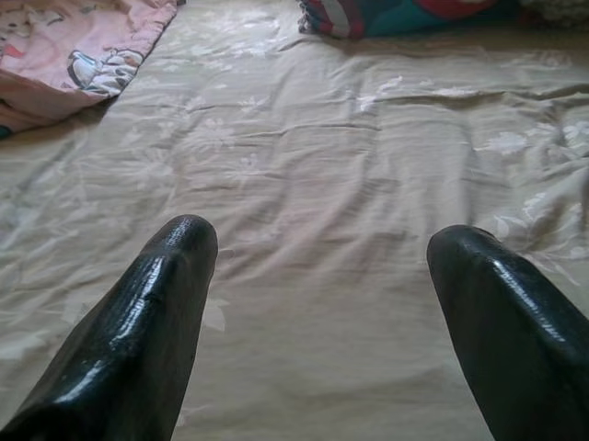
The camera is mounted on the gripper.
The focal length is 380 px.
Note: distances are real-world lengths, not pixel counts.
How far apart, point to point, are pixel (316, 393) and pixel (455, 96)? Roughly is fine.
They're about 55 centimetres apart.

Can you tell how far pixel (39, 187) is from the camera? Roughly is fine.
46 centimetres from the camera.

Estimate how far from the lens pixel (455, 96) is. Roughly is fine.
About 62 centimetres.

